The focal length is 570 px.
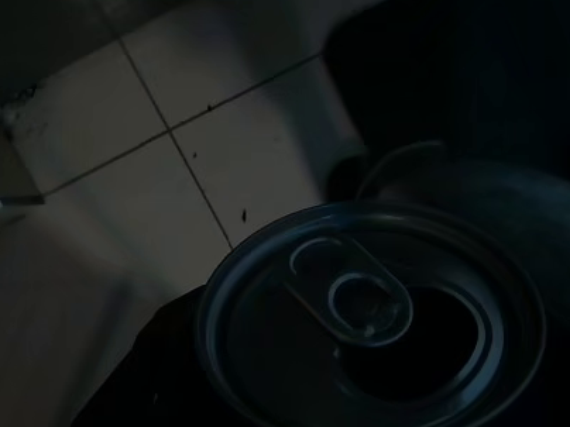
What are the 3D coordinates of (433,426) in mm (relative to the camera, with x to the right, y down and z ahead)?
(18, 25, 64)

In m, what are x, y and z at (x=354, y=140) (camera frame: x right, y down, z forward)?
(0.067, -0.069, 0.534)

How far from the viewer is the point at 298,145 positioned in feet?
1.763

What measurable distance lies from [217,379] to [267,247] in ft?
0.069

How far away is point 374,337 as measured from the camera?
0.071m

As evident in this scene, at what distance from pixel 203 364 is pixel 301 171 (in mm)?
473

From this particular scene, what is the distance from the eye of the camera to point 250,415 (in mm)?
68

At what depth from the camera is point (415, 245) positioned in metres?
0.082

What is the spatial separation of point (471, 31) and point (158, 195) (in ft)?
1.092

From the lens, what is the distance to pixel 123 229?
55.7cm

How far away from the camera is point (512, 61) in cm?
51.8

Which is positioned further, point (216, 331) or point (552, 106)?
point (552, 106)

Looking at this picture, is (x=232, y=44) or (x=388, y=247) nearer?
(x=388, y=247)

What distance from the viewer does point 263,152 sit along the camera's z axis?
21.29 inches

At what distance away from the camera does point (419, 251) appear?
0.267 ft

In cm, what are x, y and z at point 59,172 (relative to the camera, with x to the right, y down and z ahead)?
(-21.6, -3.9, 55.6)

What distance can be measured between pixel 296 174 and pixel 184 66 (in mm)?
145

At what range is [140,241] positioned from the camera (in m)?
0.557

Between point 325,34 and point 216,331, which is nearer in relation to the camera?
point 216,331

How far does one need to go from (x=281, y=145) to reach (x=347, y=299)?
46.9cm

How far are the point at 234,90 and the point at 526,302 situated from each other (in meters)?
0.486
